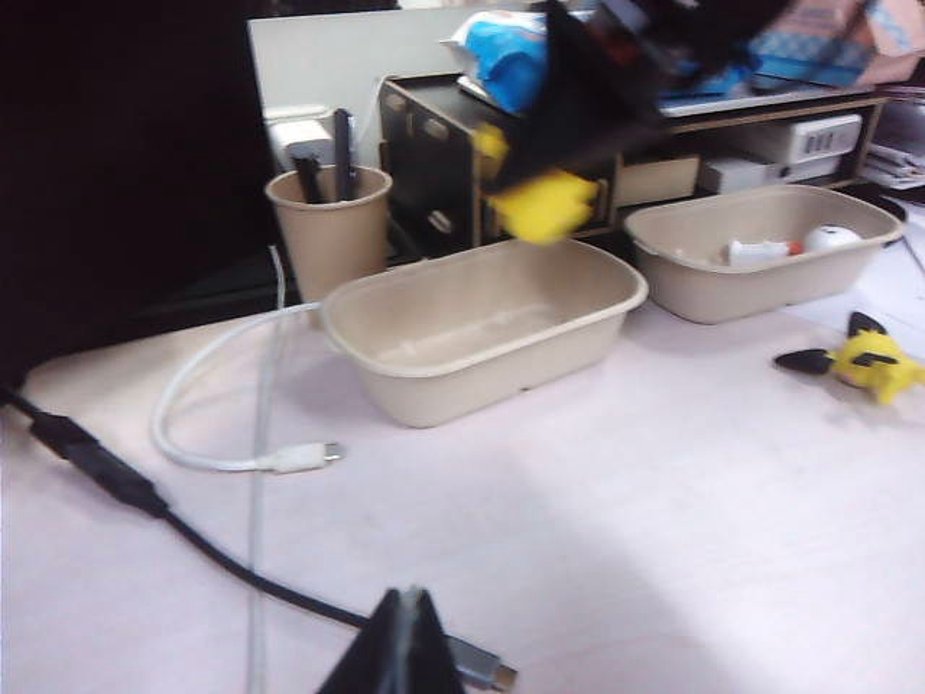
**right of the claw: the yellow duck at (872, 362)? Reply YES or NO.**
YES

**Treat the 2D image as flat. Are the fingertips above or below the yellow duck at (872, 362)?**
Below

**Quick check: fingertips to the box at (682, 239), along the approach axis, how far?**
40.7 cm

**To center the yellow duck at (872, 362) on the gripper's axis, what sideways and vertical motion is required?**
Right 21.9 cm and down 9.8 cm

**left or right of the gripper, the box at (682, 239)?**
Right

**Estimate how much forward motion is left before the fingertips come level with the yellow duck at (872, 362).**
24.3 cm

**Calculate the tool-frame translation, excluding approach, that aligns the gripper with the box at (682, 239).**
Right 16.1 cm and down 8.7 cm

